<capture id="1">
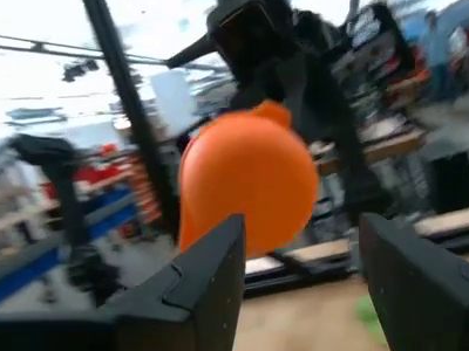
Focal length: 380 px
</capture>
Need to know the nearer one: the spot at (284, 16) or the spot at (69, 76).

the spot at (284, 16)

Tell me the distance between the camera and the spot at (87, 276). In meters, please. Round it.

~0.8 m

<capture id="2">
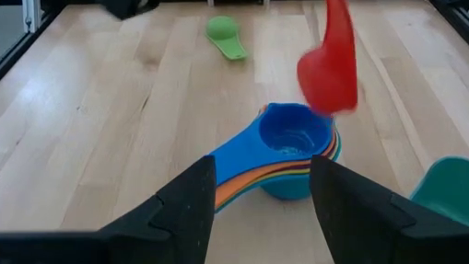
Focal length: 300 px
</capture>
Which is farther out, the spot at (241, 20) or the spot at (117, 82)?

the spot at (241, 20)

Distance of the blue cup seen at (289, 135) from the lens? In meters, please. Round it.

~0.3 m

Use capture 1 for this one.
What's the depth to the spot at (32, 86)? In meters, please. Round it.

~4.4 m

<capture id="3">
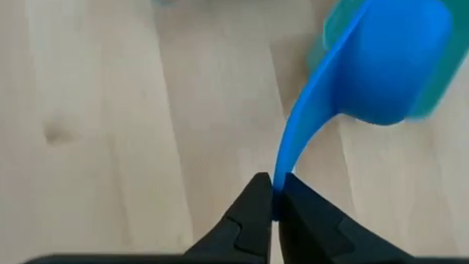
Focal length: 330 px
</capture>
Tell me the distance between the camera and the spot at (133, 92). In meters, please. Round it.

~0.3 m

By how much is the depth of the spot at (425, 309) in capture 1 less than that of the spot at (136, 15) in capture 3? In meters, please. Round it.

0.2 m

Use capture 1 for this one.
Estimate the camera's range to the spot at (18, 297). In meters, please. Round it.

~3.4 m

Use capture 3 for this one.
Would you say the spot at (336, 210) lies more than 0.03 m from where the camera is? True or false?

true

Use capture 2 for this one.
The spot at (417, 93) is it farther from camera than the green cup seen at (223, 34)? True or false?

false

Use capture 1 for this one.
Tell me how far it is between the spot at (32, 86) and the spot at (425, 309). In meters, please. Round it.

~5.0 m

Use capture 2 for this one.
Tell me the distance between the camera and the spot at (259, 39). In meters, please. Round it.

~0.5 m

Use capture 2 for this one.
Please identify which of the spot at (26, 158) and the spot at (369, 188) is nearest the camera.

the spot at (369, 188)

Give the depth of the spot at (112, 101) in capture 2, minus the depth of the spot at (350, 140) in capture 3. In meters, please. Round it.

0.1 m

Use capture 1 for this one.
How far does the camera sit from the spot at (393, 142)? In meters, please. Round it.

~1.8 m

